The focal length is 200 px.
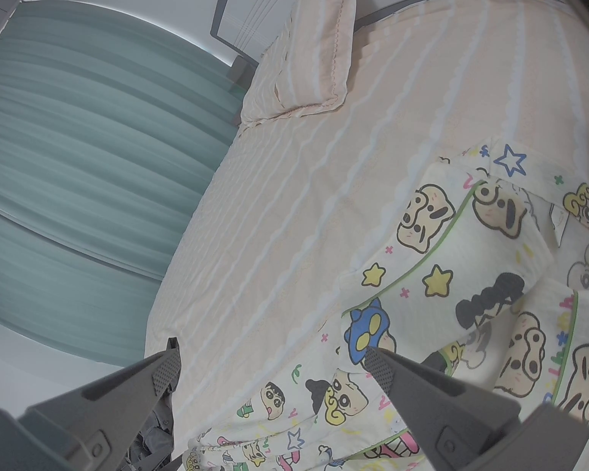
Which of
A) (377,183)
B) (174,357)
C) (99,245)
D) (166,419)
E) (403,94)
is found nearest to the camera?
(174,357)

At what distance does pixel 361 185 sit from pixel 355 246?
78 mm

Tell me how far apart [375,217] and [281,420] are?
0.242m

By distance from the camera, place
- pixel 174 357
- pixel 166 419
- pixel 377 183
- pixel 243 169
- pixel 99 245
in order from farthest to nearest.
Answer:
1. pixel 99 245
2. pixel 243 169
3. pixel 166 419
4. pixel 377 183
5. pixel 174 357

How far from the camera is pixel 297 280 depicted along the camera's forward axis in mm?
248

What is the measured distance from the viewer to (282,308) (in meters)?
0.245

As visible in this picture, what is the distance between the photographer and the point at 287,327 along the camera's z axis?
0.225 metres

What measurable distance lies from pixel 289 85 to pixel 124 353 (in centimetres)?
271.6

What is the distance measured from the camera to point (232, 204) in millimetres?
569

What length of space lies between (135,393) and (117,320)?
2.234 meters

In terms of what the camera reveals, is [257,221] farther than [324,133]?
Yes

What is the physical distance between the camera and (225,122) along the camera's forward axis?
4.214 ft

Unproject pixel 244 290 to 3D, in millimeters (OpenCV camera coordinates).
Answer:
(-87, 96, 328)

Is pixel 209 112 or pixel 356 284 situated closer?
pixel 356 284

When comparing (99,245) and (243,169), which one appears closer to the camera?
(243,169)

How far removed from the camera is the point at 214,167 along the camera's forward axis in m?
1.355

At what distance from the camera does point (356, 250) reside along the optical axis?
204 millimetres

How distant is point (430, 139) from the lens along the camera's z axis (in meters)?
0.185

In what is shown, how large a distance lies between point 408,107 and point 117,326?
2.454 m

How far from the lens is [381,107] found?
0.261 m

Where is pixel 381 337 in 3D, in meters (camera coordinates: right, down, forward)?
(0.064, 0.070, 0.124)

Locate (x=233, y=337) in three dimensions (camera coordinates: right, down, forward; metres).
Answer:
(-0.101, 0.173, 0.296)

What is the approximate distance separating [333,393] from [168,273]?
1309 mm
